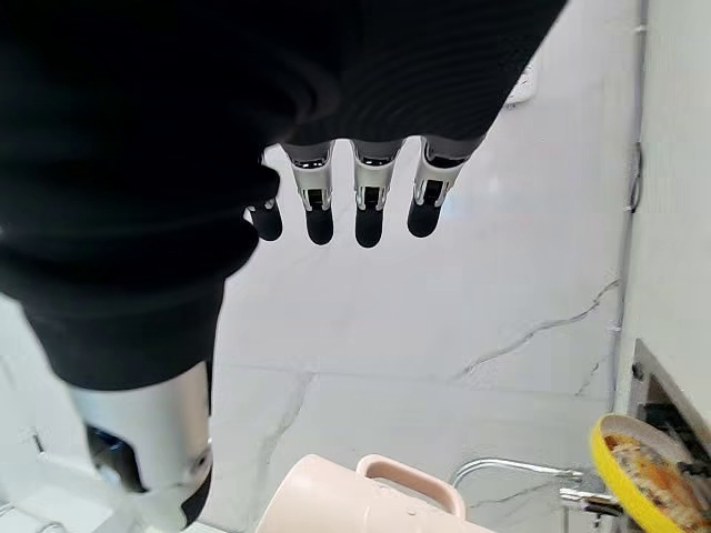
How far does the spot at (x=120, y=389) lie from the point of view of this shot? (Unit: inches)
roughly 2.4 inches

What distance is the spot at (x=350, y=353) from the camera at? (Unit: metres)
roughly 0.919 metres

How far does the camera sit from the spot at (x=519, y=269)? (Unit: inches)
roughly 27.4 inches

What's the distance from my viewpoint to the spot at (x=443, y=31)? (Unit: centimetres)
roughly 5.5 centimetres

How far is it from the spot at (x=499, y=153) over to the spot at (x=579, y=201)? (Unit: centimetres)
roughly 16.3 centimetres

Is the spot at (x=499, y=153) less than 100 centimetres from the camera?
yes

